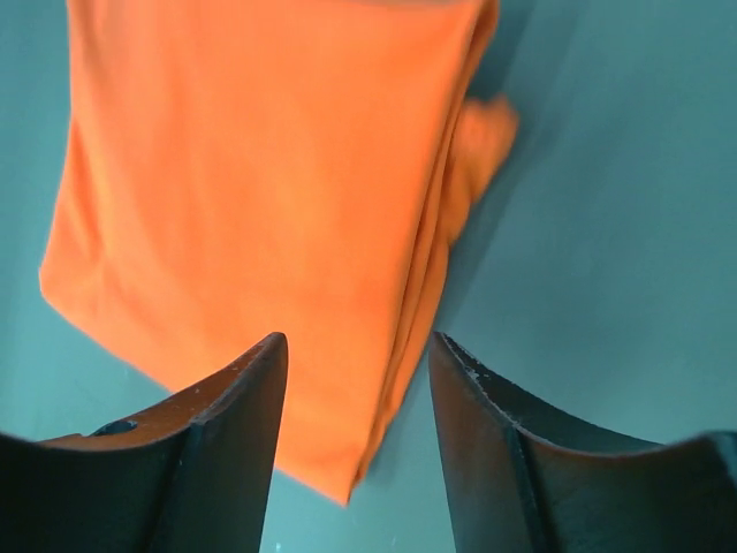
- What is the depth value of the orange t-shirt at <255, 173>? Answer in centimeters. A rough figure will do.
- That's 19 centimeters.
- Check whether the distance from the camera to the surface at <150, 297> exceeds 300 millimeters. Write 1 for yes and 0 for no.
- 0
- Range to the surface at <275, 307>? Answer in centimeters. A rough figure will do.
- Roughly 20 centimeters from the viewpoint.
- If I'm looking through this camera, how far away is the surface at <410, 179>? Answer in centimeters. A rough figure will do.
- About 16 centimeters from the camera.
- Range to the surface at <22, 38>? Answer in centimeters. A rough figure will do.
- Its depth is about 29 centimeters.
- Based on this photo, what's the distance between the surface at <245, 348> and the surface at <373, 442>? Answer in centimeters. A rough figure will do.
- Straight line: 7 centimeters.
